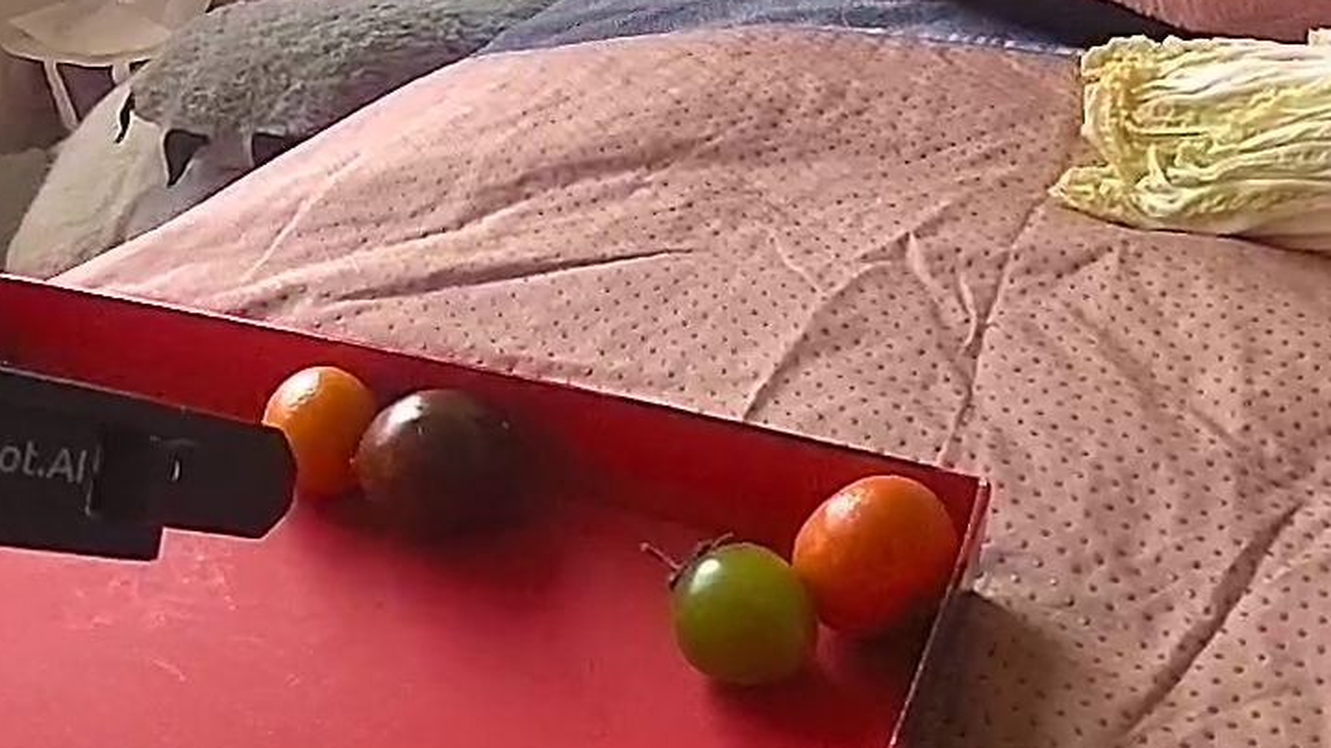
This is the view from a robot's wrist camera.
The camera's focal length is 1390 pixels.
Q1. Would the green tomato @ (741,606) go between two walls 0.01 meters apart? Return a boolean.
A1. false

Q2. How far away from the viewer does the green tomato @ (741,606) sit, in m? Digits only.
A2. 0.301

